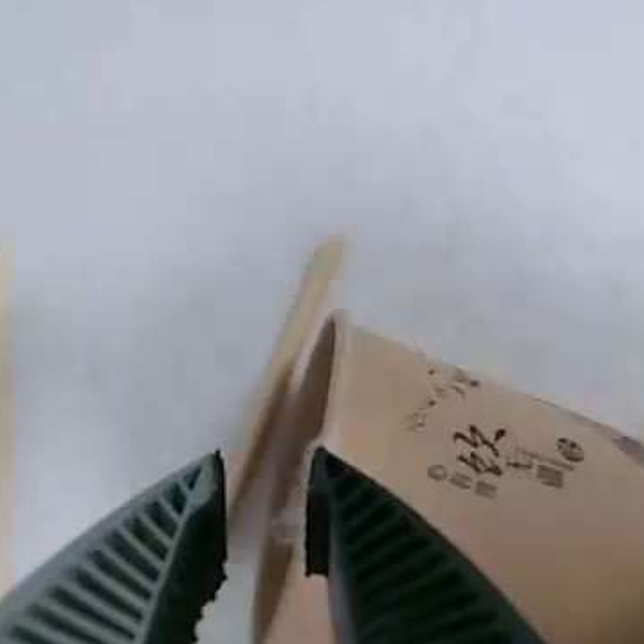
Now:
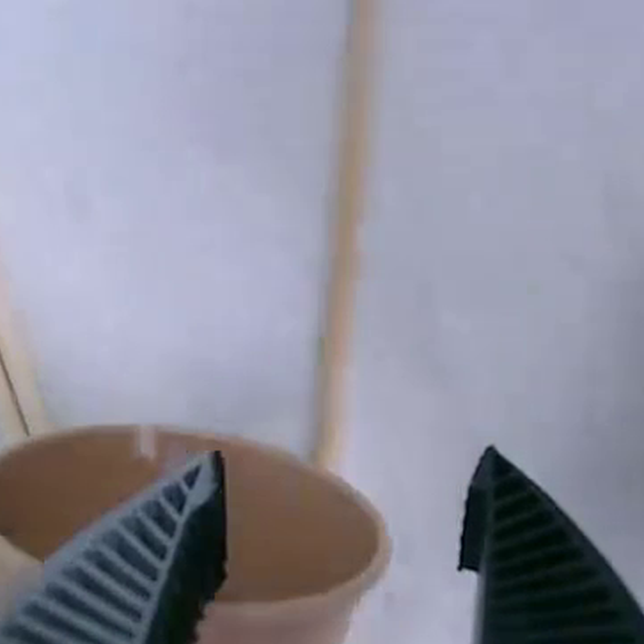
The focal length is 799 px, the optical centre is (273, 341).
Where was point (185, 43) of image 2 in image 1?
[256, 274]
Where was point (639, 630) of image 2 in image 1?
on the gripper
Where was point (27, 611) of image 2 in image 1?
on the gripper
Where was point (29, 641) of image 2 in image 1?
on the gripper
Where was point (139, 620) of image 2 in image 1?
on the gripper
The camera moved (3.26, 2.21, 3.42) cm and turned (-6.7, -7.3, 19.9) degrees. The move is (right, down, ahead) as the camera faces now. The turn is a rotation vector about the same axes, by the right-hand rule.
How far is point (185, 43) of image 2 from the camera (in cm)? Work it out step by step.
Same point in image 1: (256, 274)
Lens distortion: small
With the camera's turn undone = (256, 274) rotated by (6.7, 7.3, -19.9) degrees = (318, 172)
Shift in x = 318 − 185 = 133 px
Pixels from centre = 318 − 273 = 45 px
Depth = (focal length × move right − pixels from centre × move ahead) ÷ shift = (799 × 3.26 − 45 × 3.42) ÷ 133 = (2604.74 − 153.9) ÷ 133 = 2450.84 ÷ 133 = 18.4 cm
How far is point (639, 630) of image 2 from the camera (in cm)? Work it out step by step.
Same point in image 1: it moves with the camera, so can't triangulate
Depth ≈ 8.8 cm
